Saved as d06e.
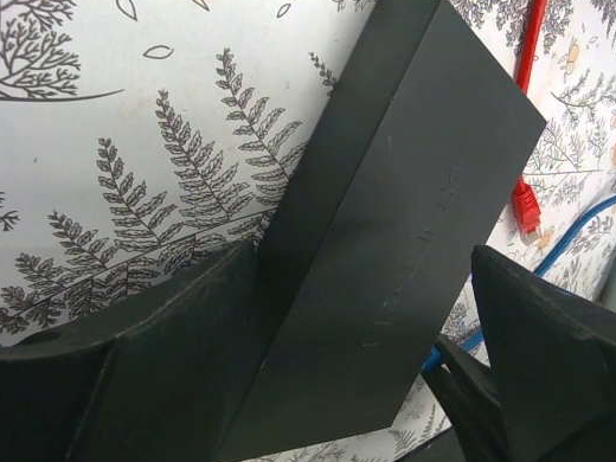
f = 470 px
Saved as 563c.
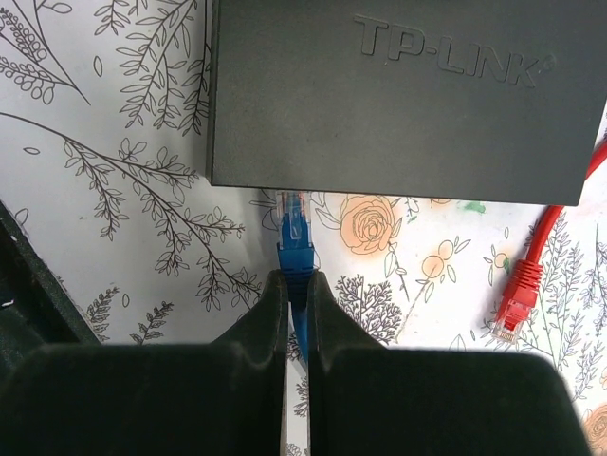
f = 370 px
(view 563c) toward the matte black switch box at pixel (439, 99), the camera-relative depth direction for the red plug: closer
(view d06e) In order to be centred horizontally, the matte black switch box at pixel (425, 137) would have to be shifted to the left.
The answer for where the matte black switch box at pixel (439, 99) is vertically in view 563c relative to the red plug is up.
